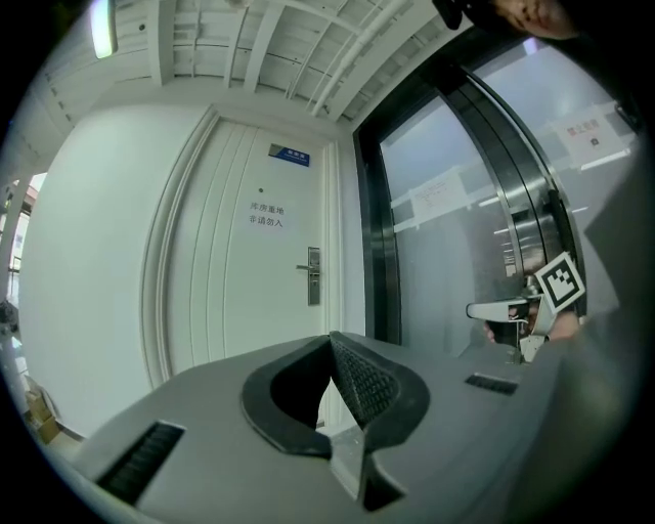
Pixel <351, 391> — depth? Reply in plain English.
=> 7.7 cm or so.
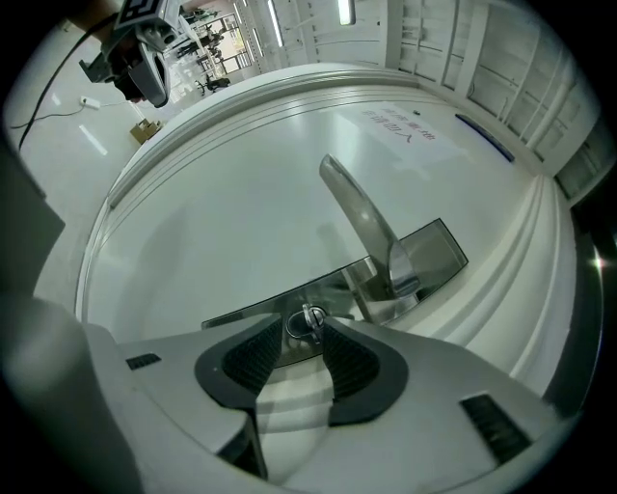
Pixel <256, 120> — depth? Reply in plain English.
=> 35.6 cm or so.
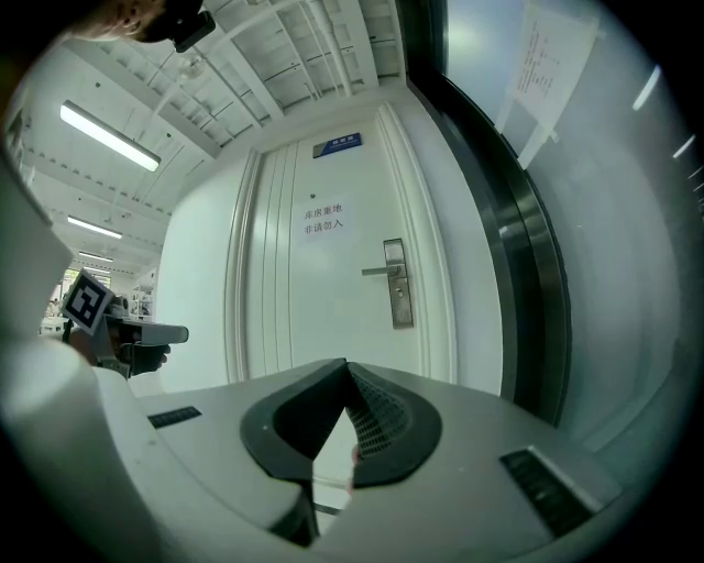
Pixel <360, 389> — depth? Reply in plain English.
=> 8.4 cm or so.
